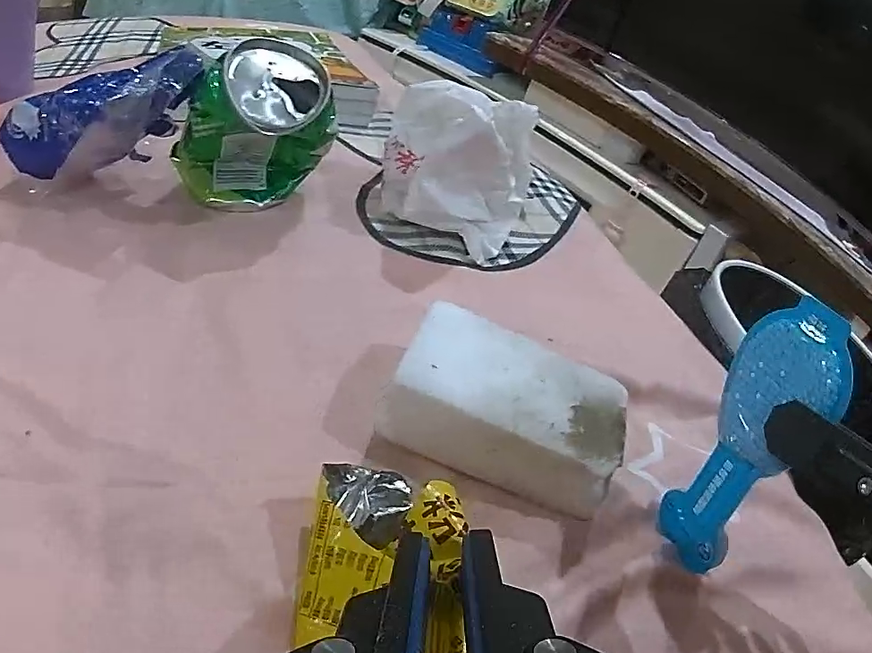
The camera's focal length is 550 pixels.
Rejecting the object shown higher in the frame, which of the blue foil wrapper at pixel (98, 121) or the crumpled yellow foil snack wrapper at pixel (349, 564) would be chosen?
the crumpled yellow foil snack wrapper

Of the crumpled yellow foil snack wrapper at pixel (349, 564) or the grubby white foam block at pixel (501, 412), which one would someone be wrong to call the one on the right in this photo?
the crumpled yellow foil snack wrapper

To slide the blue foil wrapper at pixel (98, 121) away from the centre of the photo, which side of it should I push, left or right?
right

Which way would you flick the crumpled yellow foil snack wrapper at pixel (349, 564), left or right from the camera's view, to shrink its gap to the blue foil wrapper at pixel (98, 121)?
left

